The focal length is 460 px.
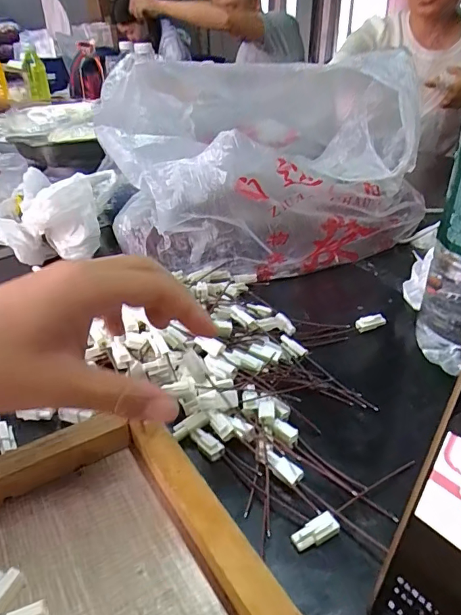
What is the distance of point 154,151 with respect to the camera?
18.41 inches

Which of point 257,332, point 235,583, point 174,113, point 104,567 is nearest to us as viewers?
point 235,583

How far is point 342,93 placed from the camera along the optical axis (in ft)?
1.981

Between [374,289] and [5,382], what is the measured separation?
0.413 m

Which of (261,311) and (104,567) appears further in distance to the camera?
(261,311)

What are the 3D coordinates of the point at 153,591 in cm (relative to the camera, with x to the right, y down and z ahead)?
(-3.7, 13.6, 21.8)

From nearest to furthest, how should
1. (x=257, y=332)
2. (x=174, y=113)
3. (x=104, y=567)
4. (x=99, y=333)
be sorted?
1. (x=104, y=567)
2. (x=99, y=333)
3. (x=257, y=332)
4. (x=174, y=113)

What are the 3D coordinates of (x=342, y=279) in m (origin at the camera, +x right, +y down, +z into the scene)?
(0.130, -0.033, 0.530)

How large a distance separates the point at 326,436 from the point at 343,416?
0.082 ft

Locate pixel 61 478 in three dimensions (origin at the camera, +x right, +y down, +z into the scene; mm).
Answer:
(-102, 103, 275)

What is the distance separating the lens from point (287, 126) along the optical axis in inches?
25.07

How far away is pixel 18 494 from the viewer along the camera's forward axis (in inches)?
10.34

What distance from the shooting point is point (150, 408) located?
0.764ft

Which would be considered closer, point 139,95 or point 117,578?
point 117,578

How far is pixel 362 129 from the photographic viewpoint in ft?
1.905

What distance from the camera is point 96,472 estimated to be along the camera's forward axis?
28.2 cm

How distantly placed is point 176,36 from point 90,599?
2608 mm

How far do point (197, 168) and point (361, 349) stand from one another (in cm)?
22.7

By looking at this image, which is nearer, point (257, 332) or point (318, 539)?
point (318, 539)

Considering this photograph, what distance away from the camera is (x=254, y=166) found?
42.9 cm

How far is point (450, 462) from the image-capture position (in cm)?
16.4

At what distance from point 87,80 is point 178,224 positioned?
56.79 inches

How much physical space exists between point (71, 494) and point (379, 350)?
27.9cm
